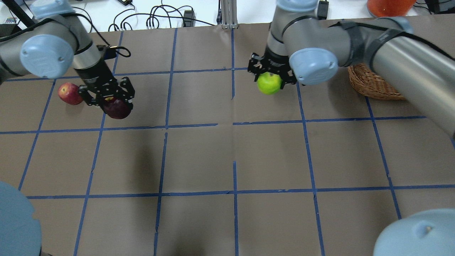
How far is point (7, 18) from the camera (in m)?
1.29
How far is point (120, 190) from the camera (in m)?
0.80
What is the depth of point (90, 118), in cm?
92.6
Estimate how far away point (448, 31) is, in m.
1.00
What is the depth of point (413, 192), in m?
0.76
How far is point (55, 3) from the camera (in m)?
0.50
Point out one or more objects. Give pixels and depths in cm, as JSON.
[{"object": "orange plastic bucket", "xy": [385, 8], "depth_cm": 109.4}, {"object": "aluminium frame post", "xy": [229, 8], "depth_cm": 97.4}]
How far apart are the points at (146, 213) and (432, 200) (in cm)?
86.8
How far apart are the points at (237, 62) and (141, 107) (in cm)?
41.5
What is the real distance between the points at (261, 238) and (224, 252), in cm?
11.5
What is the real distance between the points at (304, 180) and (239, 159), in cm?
21.7
